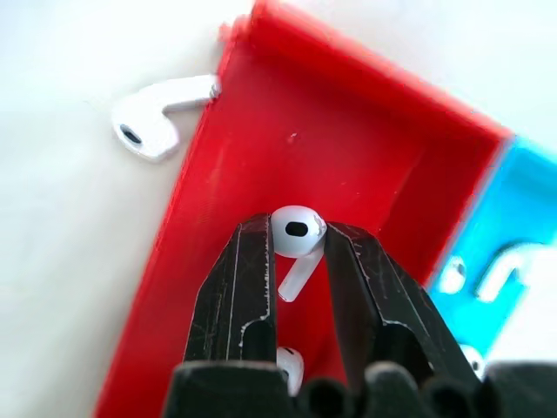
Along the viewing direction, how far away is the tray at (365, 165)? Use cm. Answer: 11.2 cm.
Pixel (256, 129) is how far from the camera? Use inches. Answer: 4.0 in.
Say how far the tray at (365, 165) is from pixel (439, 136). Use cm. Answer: 2.3 cm.
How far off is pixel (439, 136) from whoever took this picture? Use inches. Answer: 4.1 in.
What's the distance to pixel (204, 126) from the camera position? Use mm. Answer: 99 mm.
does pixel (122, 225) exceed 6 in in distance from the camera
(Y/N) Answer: N.
